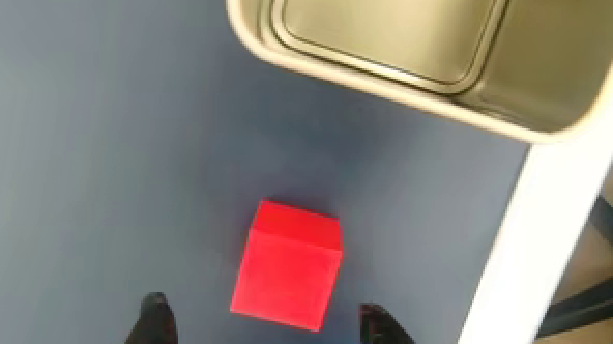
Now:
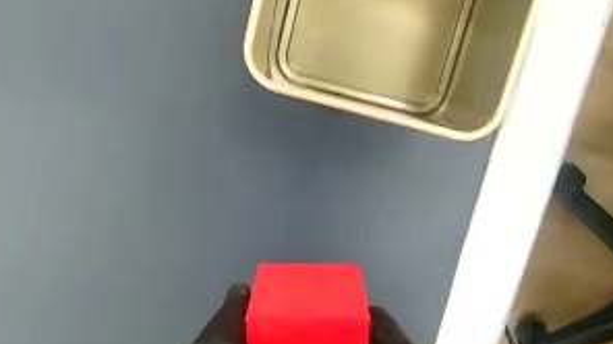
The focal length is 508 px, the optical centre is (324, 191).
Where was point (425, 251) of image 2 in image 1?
[437, 255]
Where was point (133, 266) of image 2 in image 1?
[93, 267]
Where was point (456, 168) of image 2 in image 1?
[484, 165]
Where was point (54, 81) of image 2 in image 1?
out of view
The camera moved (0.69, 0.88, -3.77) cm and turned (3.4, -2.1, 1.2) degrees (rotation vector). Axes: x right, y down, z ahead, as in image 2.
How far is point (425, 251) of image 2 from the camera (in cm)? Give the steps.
In image 1: (437, 255)
Lens distortion: small
Without the rotation = (437, 255) rotated by (-3.4, 2.1, -1.2) degrees = (460, 284)
Disparity in x = 460 - 425 = 35 px
Pixels from centre = 460 - 324 = 136 px
Depth = (focal length · move right - pixels from centre · move ahead) / disparity = (508 · 0.69 - 136 · (-3.77)) / 35 = (350.52 - (-512.72)) / 35 = 863.24 / 35 = 24.7 cm
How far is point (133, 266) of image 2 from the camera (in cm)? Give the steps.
In image 1: (93, 267)
Lens distortion: small
Without the rotation = (93, 267) rotated by (-3.4, 2.1, -1.2) degrees = (115, 301)
Disparity in y = 301 - 266 = 35 px
Pixels from centre = 301 - 191 = 110 px
Depth = (focal length · move down - pixels from centre · move ahead) / disparity = (508 · 0.88 - 110 · (-3.77)) / 35 = (447.04 - (-414.7)) / 35 = 861.74 / 35 = 24.6 cm
